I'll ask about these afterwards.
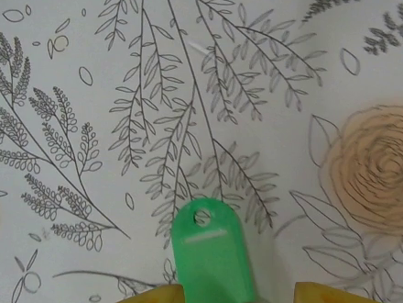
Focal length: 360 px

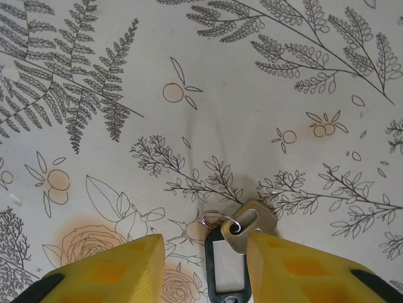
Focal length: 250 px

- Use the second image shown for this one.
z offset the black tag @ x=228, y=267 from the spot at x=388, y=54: 27 mm
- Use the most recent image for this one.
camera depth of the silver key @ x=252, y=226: 111 mm
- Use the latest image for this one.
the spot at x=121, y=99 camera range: 102 mm
